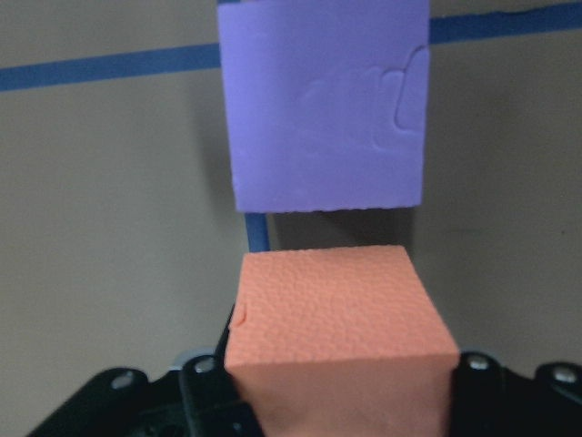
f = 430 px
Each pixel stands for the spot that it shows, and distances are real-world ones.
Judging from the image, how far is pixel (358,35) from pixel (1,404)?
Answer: 29.6 centimetres
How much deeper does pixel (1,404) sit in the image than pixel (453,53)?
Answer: 8.2 centimetres
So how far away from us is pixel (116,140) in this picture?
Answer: 20.3 centimetres
